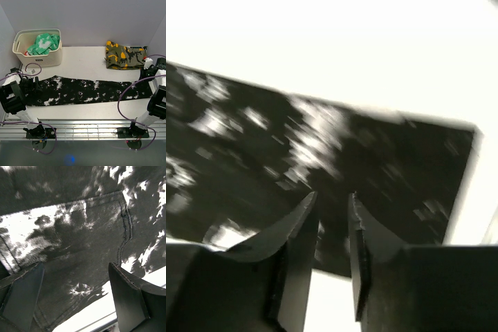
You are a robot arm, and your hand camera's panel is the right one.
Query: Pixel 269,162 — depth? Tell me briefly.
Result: Roughly 23.7 centimeters from the viewpoint.
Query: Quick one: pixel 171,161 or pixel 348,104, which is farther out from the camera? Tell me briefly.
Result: pixel 171,161
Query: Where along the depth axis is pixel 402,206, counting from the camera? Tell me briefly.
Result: Looks like 23.4 centimeters.
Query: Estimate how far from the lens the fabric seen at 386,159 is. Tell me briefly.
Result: Looks like 22.4 centimeters.
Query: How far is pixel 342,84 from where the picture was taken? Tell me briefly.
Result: Around 21.2 centimeters.
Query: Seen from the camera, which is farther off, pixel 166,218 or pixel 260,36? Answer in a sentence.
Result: Pixel 166,218 is farther.
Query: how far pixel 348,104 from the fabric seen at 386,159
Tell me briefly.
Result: About 5.5 centimeters apart.
